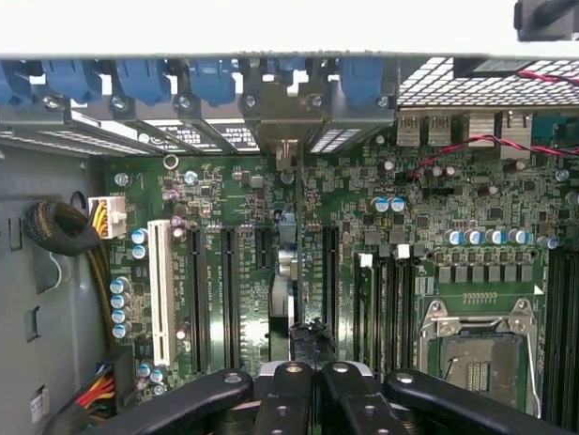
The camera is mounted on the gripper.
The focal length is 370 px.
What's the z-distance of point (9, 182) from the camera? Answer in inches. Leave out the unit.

6.1

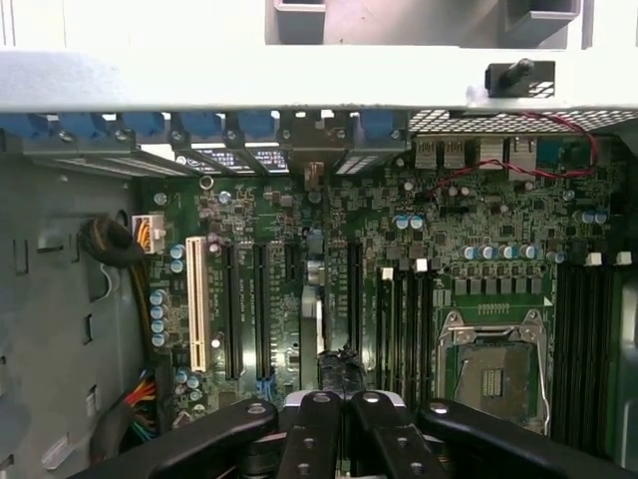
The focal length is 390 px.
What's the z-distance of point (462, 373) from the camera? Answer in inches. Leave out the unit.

10.5

